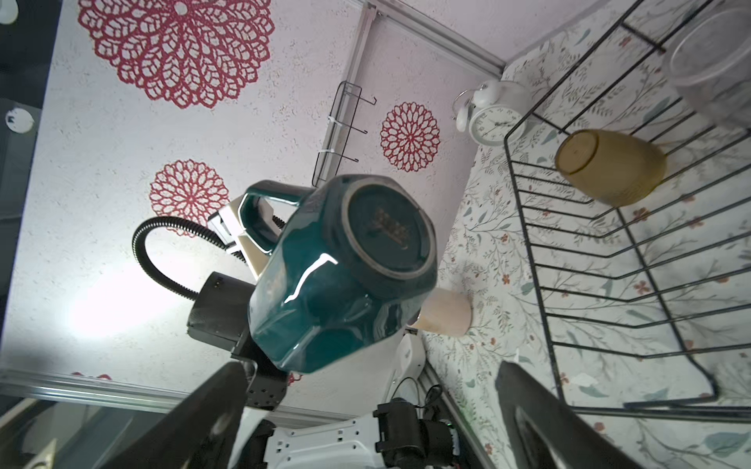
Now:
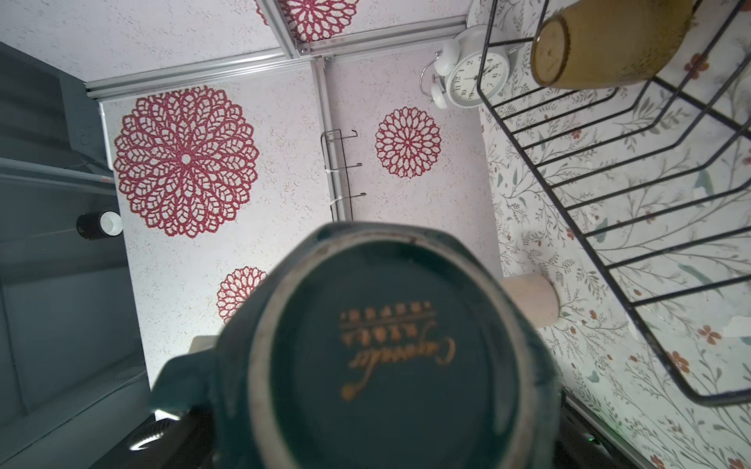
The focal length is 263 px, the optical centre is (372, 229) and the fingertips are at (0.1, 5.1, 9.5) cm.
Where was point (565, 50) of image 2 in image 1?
[589, 158]
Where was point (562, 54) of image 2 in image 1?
[586, 160]
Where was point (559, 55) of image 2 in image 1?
[583, 159]
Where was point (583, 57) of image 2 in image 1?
[595, 171]
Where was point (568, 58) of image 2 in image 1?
[587, 165]
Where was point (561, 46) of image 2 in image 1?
[588, 154]
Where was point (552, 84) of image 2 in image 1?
[565, 174]
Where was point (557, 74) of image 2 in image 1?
[574, 170]
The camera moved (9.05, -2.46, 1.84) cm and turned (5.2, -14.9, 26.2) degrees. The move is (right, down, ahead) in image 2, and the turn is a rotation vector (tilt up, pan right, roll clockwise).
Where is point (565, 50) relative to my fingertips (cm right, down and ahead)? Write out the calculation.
Same point in image 1: (589, 158)
Lens distortion: small
Corrected for the turn = (589, 158) rotated by (-5.2, 14.9, -26.2) degrees = (652, 41)
Parallax in x = 652 − 565 = 87 px
Pixels from centre = 652 − 372 = 280 px
Depth = (focal length × move right − pixels from centre × move ahead) ÷ parallax = (263 × 9.05 − 280 × 1.84) ÷ 87 = (2380.15 − 515.2) ÷ 87 = 1864.95 ÷ 87 = 21.4 cm
Right of the camera ≈ 15.8 cm
Down from the camera ≈ -13.7 cm
Offset = (right, down, depth) − fingertips = (15.8, -13.7, 21.4) − (0.1, 5.1, 9.5) = (15.7, -18.8, 11.9) cm
Is that point where the fingertips would close? no
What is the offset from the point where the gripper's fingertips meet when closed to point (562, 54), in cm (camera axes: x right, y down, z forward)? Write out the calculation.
Same point in image 1: (586, 160)
Lens distortion: small
Corrected for the turn = (586, 160) rotated by (-5.2, 14.9, -26.2) degrees = (649, 45)
Parallax in x = 649 − 562 = 87 px
Pixels from centre = 649 − 372 = 277 px
Depth = (focal length × move right − pixels from centre × move ahead) ÷ parallax = (263 × 9.05 − 277 × 1.84) ÷ 87 = (2380.15 − 509.68) ÷ 87 = 1870.47 ÷ 87 = 21.5 cm
Right of the camera ≈ 15.6 cm
Down from the camera ≈ -13.5 cm
Offset = (right, down, depth) − fingertips = (15.6, -13.5, 21.5) − (0.1, 5.1, 9.5) = (15.5, -18.6, 12.0) cm
Is that point where the fingertips would close? no
